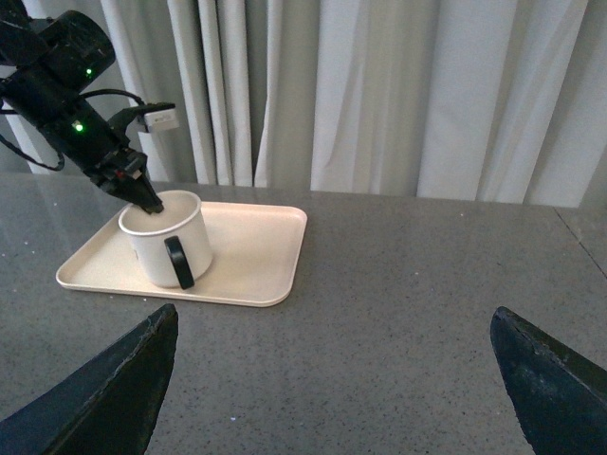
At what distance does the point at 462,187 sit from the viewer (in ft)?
2.108

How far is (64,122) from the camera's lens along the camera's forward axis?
35.8 centimetres

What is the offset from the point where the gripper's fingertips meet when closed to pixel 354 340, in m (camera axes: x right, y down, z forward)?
(0.046, 0.093, 0.302)

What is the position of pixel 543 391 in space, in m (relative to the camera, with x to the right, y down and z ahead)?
(0.051, 0.034, 0.080)

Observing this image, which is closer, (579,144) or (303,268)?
(303,268)

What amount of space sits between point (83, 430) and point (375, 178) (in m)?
0.648

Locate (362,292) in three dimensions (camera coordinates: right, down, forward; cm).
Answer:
(7.3, 7.5, 46.6)

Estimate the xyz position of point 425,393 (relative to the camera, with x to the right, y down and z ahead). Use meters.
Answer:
(0.112, 0.150, 0.347)

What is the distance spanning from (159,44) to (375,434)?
2.137 feet

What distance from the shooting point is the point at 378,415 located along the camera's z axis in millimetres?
329

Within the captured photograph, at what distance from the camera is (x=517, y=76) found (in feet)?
1.734

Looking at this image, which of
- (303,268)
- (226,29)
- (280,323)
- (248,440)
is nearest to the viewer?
(248,440)

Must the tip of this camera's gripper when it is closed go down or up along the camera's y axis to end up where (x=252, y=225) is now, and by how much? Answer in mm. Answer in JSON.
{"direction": "up", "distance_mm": 33}

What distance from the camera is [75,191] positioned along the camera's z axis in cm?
71.6

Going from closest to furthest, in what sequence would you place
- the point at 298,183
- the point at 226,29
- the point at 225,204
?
the point at 226,29
the point at 225,204
the point at 298,183

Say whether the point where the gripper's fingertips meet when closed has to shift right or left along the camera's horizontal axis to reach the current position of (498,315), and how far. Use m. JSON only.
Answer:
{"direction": "right", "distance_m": 0.043}

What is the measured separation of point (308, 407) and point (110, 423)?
0.975ft

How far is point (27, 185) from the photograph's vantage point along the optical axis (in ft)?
2.455

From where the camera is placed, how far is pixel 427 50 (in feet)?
1.829

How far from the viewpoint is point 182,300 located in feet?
1.498

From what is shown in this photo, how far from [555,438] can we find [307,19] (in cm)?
59.6

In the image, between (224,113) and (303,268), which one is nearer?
(303,268)

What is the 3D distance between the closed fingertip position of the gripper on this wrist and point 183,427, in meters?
0.289

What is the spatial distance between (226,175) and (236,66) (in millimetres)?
204

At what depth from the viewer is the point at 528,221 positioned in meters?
0.609

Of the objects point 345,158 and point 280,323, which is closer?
point 280,323

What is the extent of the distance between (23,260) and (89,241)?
9.1cm
